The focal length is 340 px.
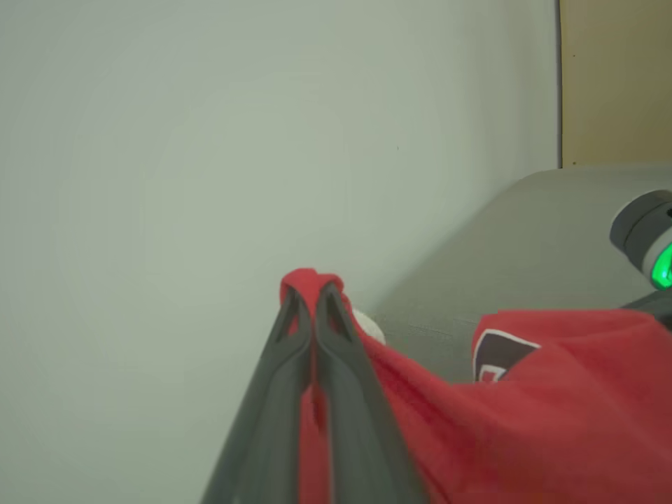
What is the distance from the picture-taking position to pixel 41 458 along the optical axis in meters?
0.345

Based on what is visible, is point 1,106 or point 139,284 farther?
point 139,284

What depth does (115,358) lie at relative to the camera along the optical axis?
0.390 m

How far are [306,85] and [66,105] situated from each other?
1.093 ft

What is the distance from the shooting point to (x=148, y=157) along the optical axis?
1.270 feet

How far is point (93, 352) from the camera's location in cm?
37.3

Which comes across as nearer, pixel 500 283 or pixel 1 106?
pixel 1 106

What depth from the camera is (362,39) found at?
2.003 ft

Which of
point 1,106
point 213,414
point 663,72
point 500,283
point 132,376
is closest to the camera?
point 1,106

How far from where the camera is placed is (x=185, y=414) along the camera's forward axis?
0.463 metres

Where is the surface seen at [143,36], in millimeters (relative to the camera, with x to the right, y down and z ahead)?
(-217, -245, 362)

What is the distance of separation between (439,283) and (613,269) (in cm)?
26.9

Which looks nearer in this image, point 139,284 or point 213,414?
point 139,284

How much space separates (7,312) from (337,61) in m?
0.572

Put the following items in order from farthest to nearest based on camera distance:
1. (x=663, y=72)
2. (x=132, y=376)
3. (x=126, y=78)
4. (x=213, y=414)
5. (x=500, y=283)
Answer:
(x=663, y=72)
(x=500, y=283)
(x=213, y=414)
(x=132, y=376)
(x=126, y=78)

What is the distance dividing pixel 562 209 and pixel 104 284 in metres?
0.915

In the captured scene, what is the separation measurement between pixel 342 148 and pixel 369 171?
8.4 cm

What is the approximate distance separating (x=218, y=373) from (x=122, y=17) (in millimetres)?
464

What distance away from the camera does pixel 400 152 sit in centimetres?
73.6

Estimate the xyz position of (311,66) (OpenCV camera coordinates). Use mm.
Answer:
(-39, -298, 538)

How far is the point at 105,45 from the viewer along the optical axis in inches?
13.27

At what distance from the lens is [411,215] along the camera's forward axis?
31.21 inches

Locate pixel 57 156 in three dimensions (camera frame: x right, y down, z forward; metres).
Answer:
(-0.283, -0.097, 0.323)
